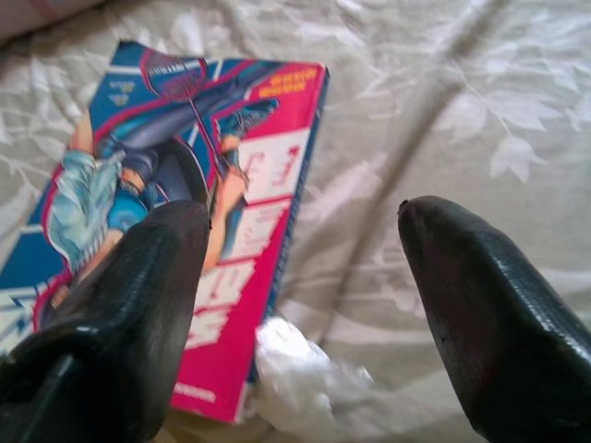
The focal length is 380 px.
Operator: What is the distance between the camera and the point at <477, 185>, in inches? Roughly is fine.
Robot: about 8 inches
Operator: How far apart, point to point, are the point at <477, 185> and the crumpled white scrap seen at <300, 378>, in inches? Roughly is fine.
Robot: about 5 inches
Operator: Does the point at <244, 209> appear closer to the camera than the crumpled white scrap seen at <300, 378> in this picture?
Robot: no
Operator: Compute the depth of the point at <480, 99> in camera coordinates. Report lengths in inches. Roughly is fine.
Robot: about 9 inches
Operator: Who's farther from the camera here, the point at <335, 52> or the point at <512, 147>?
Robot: the point at <335, 52>
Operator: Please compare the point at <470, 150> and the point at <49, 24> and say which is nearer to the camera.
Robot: the point at <470, 150>
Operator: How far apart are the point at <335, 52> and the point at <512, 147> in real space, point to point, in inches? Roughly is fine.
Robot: about 5 inches
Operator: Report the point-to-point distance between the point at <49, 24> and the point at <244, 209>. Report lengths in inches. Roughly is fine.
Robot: about 9 inches
